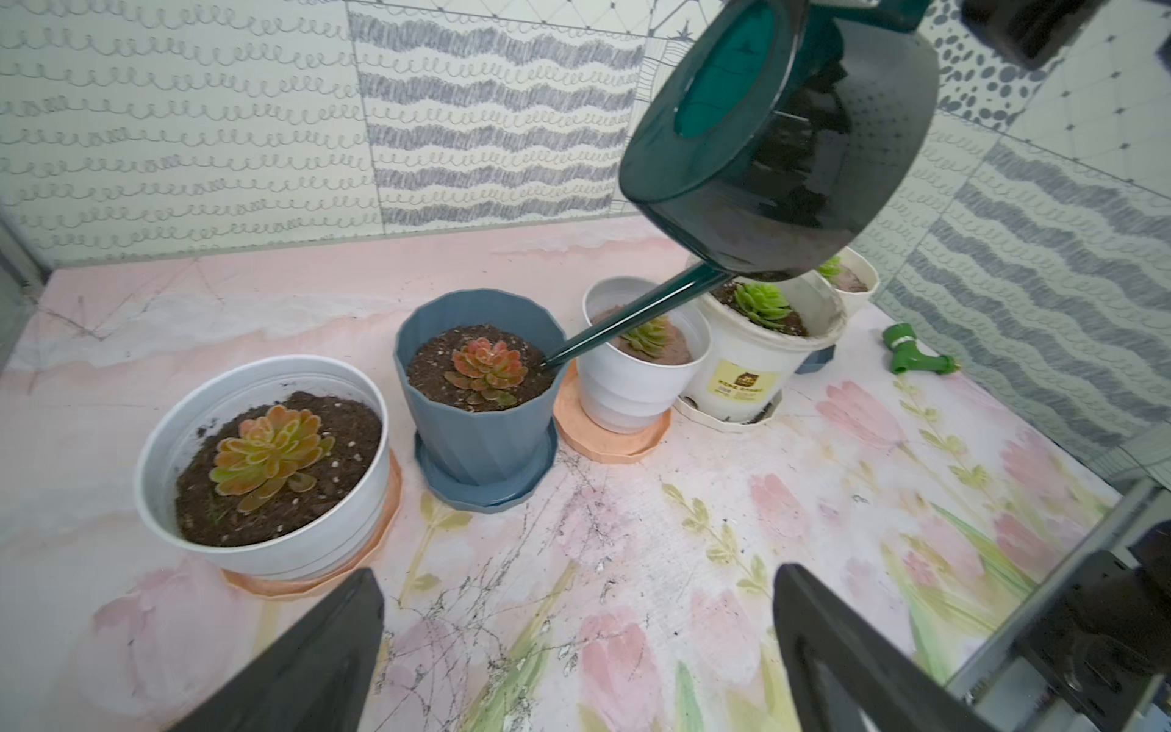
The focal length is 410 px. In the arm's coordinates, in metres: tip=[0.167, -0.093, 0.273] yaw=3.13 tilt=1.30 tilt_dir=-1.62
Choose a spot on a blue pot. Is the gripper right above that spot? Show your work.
Blue pot: pixel (482, 446)
Going straight down, the gripper lands: below the image
Error right in the image ≈ -0.051 m
Error up in the image ≈ 0.148 m
Image right, in the arm's axes = (cos(yaw), sin(yaw)) = (cos(3.13), sin(3.13)) = (-1.000, 0.012)
Image up, in the arm's axes = (-sin(yaw), cos(yaw)) = (-0.012, -1.000)
Move = error right × image right + error up × image up = -0.051 × (-1.000, 0.012) + 0.148 × (-0.012, -1.000) = (0.049, -0.149) m
Goal = tip + move = (0.167, -0.093) + (0.049, -0.149) = (0.216, -0.242) m
Distance to move = √(0.049² + (-0.149)²) = 0.157 m
Lined up (within 0.02 m)? 0.157 ≥ 0.02, so no
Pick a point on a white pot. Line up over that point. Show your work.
White pot: pixel (307, 552)
Going straight down, the gripper lands: below the image
Error right in the image ≈ -0.140 m
Error up in the image ≈ 0.069 m
Image right, in the arm's axes = (cos(yaw), sin(yaw)) = (cos(3.13), sin(3.13)) = (-1.000, 0.012)
Image up, in the arm's axes = (-sin(yaw), cos(yaw)) = (-0.012, -1.000)
Move = error right × image right + error up × image up = -0.140 × (-1.000, 0.012) + 0.069 × (-0.012, -1.000) = (0.139, -0.071) m
Goal = tip + move = (0.167, -0.093) + (0.139, -0.071) = (0.306, -0.164) m
Distance to move = √(0.139² + (-0.071)²) = 0.156 m
Lined up before moving (within 0.02 m)? 0.156 ≥ 0.02, so no
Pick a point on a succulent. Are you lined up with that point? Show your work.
Succulent: pixel (278, 446)
Going straight down, the gripper lands: below the image
Error right in the image ≈ -0.167 m
Error up in the image ≈ 0.114 m
Image right, in the arm's axes = (cos(yaw), sin(yaw)) = (cos(3.13), sin(3.13)) = (-1.000, 0.012)
Image up, in the arm's axes = (-sin(yaw), cos(yaw)) = (-0.012, -1.000)
Move = error right × image right + error up × image up = -0.167 × (-1.000, 0.012) + 0.114 × (-0.012, -1.000) = (0.166, -0.116) m
Goal = tip + move = (0.167, -0.093) + (0.166, -0.116) = (0.333, -0.209) m
Distance to move = √(0.166² + (-0.116)²) = 0.203 m
Lined up (within 0.02 m)? 0.203 ≥ 0.02, so no
